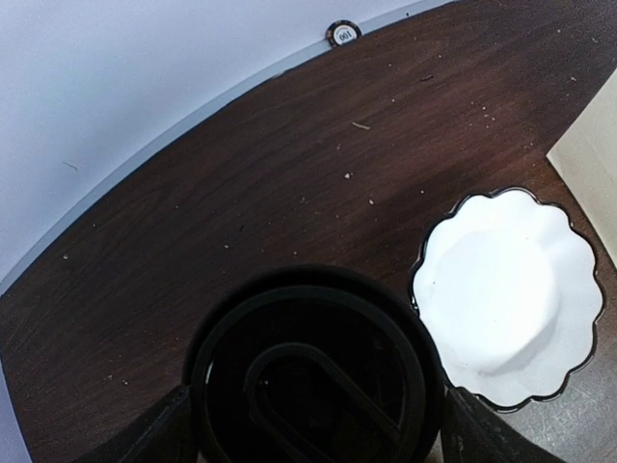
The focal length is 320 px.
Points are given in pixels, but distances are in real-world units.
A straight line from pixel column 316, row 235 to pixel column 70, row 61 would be 0.260 meters long.
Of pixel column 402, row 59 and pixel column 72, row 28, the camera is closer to pixel column 72, row 28.
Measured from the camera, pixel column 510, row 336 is 0.193 meters away.
